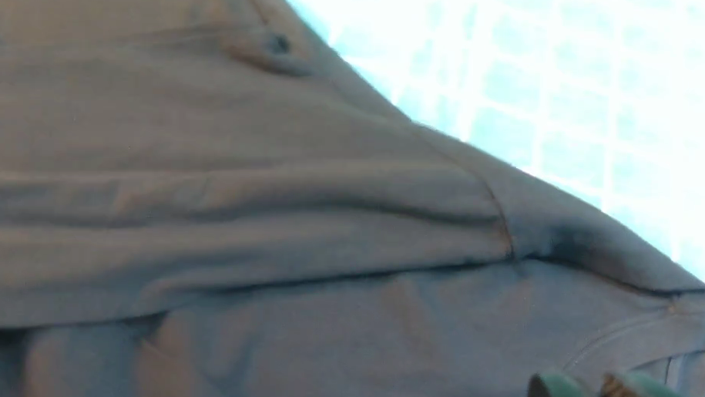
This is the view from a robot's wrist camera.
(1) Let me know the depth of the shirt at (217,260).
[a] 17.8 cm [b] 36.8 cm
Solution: b
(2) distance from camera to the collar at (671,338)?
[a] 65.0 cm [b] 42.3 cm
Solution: b
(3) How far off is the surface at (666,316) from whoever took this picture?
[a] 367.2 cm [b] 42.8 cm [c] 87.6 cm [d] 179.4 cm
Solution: b
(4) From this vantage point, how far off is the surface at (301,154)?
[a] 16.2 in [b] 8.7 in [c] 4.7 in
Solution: a
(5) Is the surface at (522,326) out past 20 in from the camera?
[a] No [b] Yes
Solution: a
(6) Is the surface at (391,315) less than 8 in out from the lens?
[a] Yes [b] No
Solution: b
